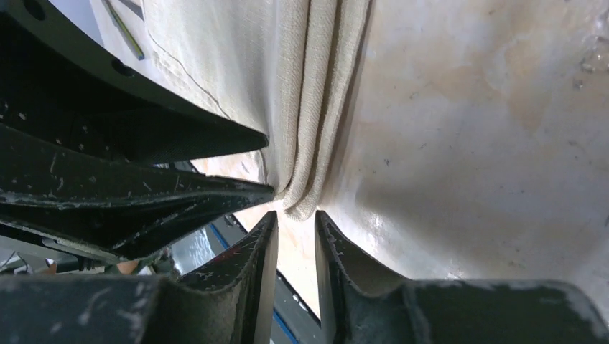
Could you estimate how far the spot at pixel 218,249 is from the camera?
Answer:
approx. 39.4 cm
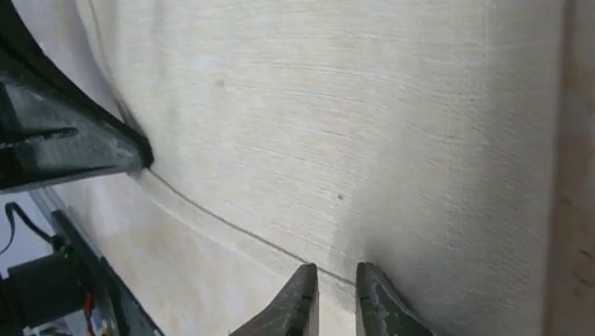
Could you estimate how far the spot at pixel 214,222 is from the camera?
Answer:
approx. 23.7 cm
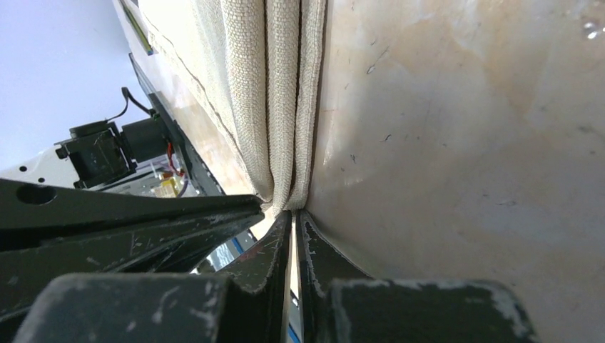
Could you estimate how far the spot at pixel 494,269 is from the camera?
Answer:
approx. 6.6 cm
